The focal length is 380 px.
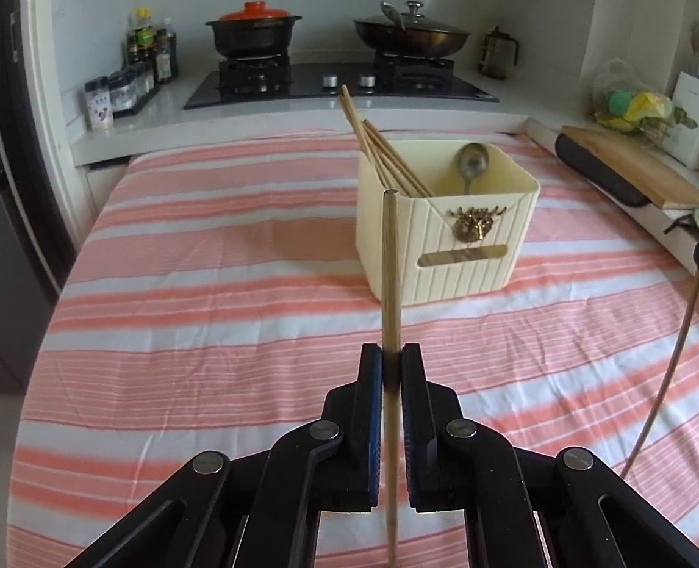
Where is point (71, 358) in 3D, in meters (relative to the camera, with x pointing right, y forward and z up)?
(-0.288, 0.305, -0.080)

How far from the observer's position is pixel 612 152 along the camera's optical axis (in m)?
0.58

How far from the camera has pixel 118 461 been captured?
0.787ft

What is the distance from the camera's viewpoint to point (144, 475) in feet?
0.77

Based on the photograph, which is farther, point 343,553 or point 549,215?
point 549,215

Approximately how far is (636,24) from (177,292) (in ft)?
4.26

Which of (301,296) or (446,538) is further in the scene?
(301,296)

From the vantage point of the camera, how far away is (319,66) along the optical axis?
1.03m

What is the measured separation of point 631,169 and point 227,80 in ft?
3.01

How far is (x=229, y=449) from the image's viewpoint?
26.3 centimetres

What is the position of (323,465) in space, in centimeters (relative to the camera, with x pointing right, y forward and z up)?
(-0.6, 7.4, -3.9)

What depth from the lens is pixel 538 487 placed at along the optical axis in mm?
62

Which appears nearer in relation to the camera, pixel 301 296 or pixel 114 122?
pixel 301 296

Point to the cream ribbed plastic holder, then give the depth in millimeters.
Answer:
(446, 246), 337 millimeters

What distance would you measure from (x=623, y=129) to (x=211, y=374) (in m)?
1.07

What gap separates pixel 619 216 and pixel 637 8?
765 millimetres

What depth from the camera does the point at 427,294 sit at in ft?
1.24

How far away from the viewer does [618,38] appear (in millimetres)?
704

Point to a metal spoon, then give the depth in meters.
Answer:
[471, 164], 0.410 meters
